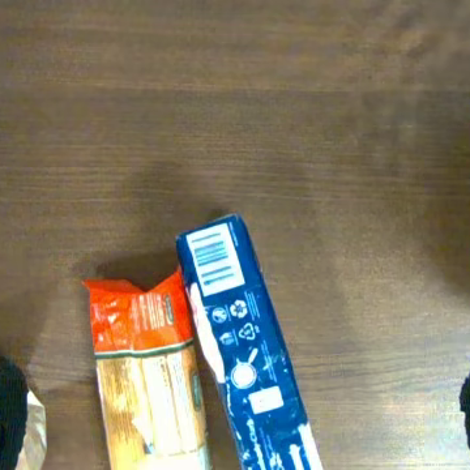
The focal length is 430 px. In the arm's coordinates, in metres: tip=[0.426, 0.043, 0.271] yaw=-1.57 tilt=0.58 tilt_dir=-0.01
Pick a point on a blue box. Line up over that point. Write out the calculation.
Blue box: at (238, 340)
Going straight down, the gripper lands at: (254, 320)
Offset right in the picture ≈ -0.011 m
Offset up in the picture ≈ -0.014 m
Picture right, in the arm's axes = (cos(yaw), sin(yaw)) = (cos(-1.57), sin(-1.57)) = (0.001, -1.000)
Picture up, in the arm's axes = (-sin(yaw), cos(yaw)) = (1.000, 0.001)
Move = offset right × picture right + offset up × picture up = -0.011 × (0.001, -1.000) + (-0.014) × (1.000, 0.001) = (-0.014, 0.011) m
New position = tip + move = (0.426, 0.043) + (-0.014, 0.011) = (0.412, 0.054) m
Length of the move = √((-0.014)² + 0.011²) = 0.018 m
Lined up to begin with (within 0.02 m)? 0.018 < 0.02, so yes
